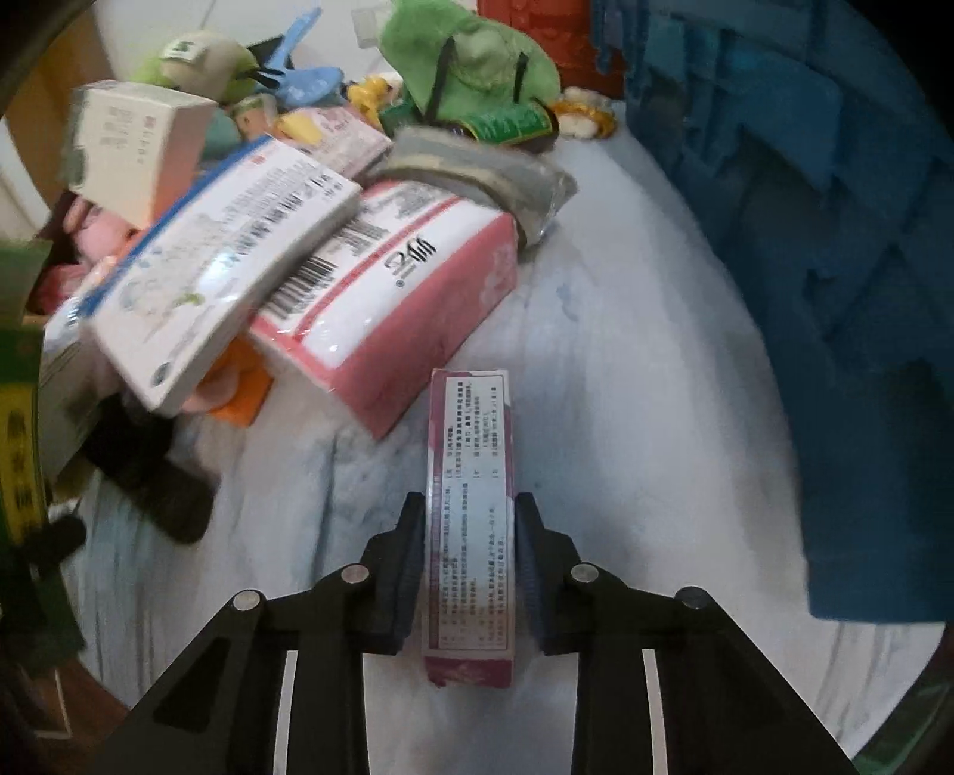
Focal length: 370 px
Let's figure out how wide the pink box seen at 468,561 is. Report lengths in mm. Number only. 22
